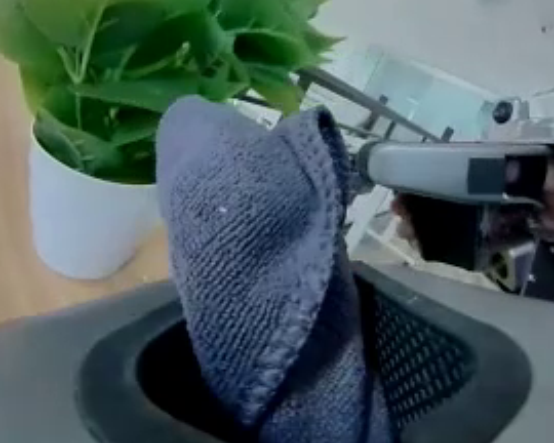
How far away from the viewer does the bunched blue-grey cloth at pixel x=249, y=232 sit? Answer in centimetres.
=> Roughly 8.0 centimetres
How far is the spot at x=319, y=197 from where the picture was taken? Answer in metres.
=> Roughly 0.085 metres
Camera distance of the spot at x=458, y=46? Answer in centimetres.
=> Roughly 395.7 centimetres
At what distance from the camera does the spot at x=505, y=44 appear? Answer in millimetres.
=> Roughly 3567 millimetres
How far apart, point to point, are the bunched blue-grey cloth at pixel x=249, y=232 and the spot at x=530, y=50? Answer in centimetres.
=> Roughly 573.3 centimetres
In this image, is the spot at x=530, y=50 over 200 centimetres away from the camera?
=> Yes
